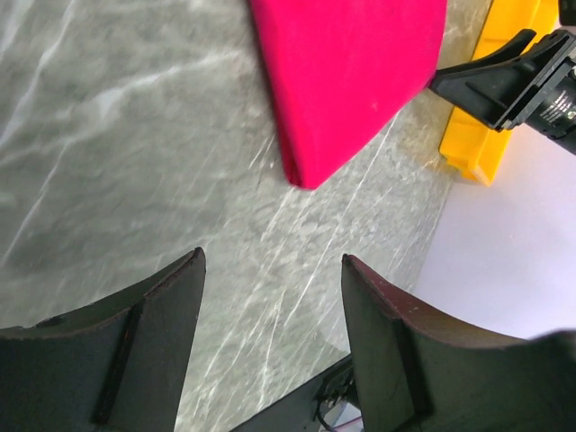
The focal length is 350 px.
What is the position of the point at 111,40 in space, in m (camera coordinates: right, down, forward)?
(-0.073, -0.074, 0.145)

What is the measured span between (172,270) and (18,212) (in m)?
0.076

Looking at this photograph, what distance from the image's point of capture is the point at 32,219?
0.145m

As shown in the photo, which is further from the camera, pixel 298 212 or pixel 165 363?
pixel 298 212

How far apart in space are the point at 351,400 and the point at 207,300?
1.355 feet

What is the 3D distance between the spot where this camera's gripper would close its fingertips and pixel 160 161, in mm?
83

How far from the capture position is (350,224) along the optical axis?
1.280 ft

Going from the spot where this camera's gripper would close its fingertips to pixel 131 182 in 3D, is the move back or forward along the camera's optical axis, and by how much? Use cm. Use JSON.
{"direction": "forward", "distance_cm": 2.4}

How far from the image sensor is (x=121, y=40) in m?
0.148

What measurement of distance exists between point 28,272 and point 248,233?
0.137 metres

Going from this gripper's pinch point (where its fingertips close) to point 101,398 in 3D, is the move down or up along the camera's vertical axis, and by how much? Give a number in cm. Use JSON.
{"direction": "down", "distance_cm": 1.8}

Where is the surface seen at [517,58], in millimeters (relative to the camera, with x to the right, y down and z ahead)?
(225, -155, 339)

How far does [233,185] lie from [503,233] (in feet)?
2.158

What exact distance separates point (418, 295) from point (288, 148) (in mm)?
652

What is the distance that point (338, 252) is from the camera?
0.391m

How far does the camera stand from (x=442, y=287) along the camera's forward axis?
756 millimetres

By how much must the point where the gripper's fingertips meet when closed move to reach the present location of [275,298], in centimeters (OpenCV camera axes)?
(-0.4, 5.5, 16.9)

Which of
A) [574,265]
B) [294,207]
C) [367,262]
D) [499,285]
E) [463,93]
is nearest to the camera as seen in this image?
[294,207]

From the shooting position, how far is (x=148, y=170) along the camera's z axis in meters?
0.178

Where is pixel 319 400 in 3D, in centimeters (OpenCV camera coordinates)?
(4.5, 25.5, 49.1)

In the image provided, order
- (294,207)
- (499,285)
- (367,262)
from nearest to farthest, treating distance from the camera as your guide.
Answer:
(294,207) → (367,262) → (499,285)

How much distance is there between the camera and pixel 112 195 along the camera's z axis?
0.168 meters

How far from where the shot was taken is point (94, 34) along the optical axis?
140mm

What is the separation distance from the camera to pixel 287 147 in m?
0.248

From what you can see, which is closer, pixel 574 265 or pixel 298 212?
pixel 298 212

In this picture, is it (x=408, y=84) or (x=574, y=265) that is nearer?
(x=408, y=84)

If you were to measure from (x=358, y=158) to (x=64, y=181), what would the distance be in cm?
26.7
